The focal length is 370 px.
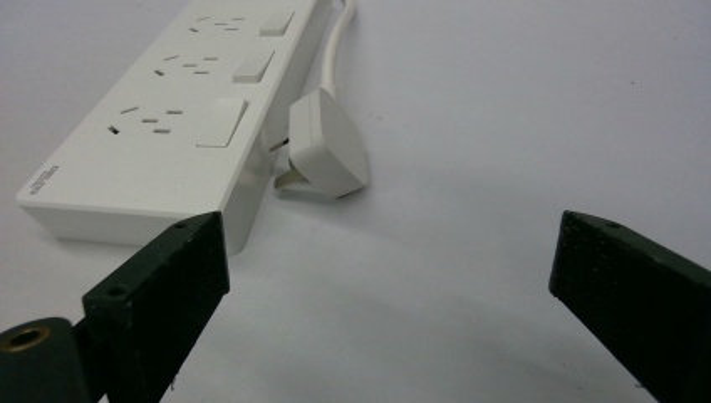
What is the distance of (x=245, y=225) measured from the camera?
146 mm

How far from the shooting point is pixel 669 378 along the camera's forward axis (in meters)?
0.065

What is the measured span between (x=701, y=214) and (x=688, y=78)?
95mm

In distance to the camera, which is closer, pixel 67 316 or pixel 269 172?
pixel 67 316

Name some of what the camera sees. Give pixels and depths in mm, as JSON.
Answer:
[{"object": "plug", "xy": [327, 153], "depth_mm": 133}]

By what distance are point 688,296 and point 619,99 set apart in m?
0.158

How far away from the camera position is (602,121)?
17.4 centimetres

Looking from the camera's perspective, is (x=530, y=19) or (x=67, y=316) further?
(x=530, y=19)

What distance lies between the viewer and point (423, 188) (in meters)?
0.157

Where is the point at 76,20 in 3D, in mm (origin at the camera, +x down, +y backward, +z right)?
(-144, -290, -223)

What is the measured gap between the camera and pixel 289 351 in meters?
0.118

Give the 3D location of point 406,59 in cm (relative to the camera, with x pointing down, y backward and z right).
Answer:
(-8.6, -22.0, 3.1)

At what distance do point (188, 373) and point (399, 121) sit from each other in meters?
0.140

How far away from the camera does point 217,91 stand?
0.172m

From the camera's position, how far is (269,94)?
16.7 cm

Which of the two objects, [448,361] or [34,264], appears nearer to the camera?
[448,361]

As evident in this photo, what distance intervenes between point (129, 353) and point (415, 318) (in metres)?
0.086

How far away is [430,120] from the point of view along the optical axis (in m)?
0.184
